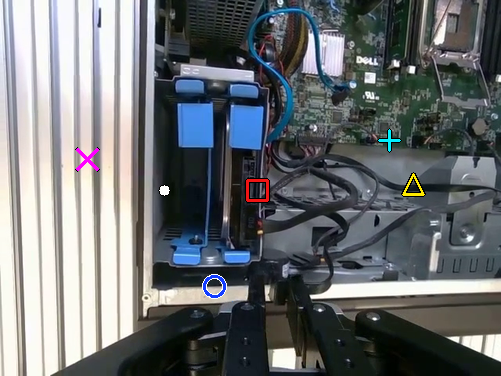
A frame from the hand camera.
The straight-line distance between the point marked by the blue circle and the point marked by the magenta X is 0.22 metres.
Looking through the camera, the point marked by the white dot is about 0.28 metres away.
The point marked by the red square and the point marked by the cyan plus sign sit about 0.23 metres from each other.
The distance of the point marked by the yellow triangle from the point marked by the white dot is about 0.25 metres.
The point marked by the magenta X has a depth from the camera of 0.32 metres.
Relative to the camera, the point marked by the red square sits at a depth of 0.20 metres.
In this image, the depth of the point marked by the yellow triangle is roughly 0.32 metres.
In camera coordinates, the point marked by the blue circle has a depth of 0.19 metres.
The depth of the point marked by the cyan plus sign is 0.36 metres.
